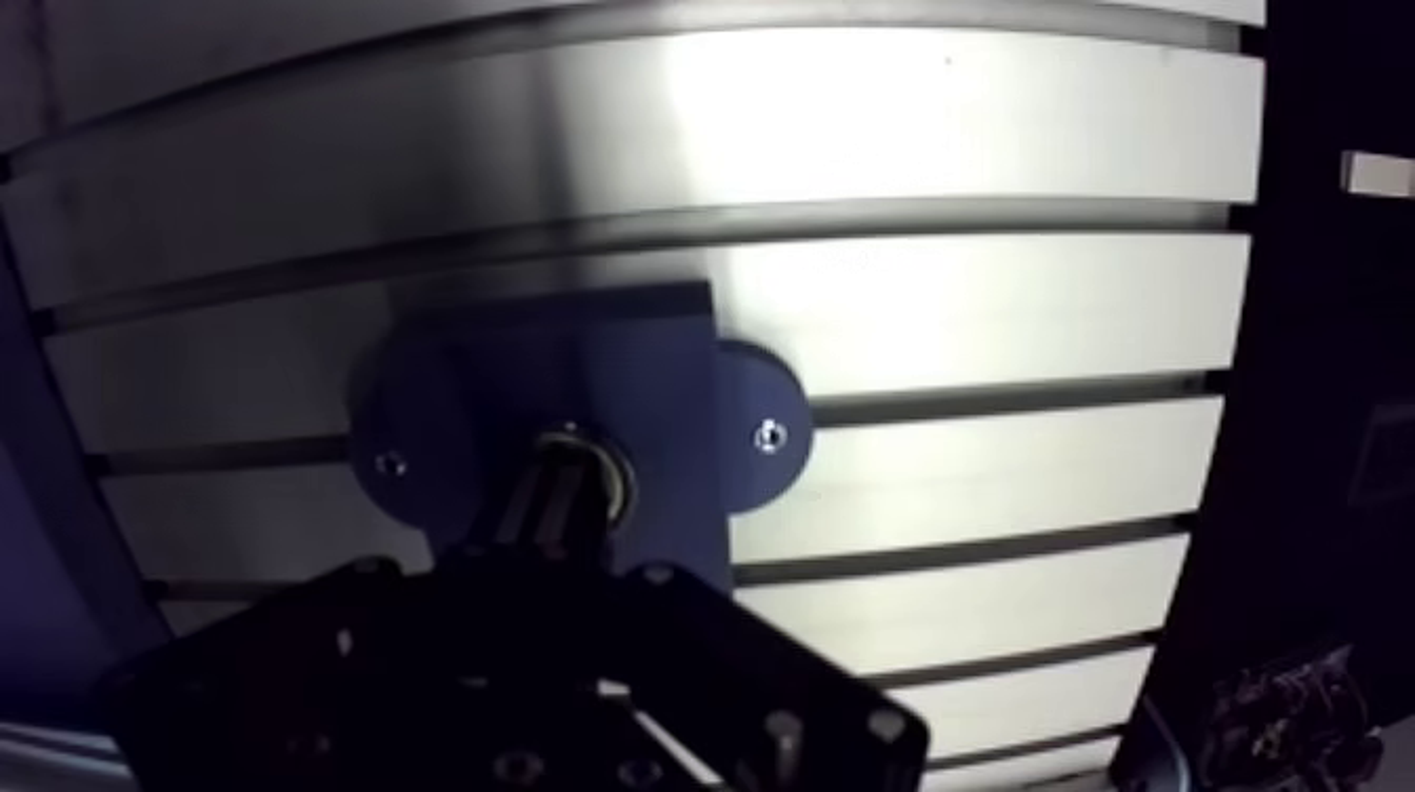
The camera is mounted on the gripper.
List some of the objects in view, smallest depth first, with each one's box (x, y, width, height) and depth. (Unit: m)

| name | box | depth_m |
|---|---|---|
| white rectangular block | [15, 27, 1248, 281] | 0.171 |
| blue mounting block | [350, 282, 463, 308] | 0.174 |
| white rectangular block | [46, 234, 1203, 219] | 0.193 |
| white rectangular block | [733, 398, 488, 164] | 0.215 |
| white rectangular block | [737, 535, 451, 139] | 0.237 |
| white rectangular block | [891, 649, 261, 109] | 0.259 |

